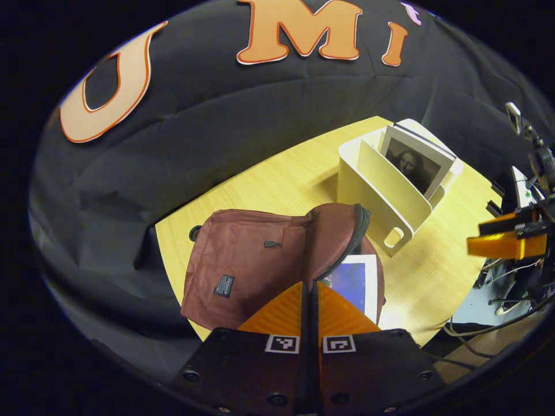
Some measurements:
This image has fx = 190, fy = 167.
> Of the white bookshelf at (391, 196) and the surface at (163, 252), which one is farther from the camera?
the surface at (163, 252)
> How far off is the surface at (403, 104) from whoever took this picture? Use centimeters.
70.4 cm
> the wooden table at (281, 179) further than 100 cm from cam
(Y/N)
N
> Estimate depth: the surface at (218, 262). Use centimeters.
35.5 cm
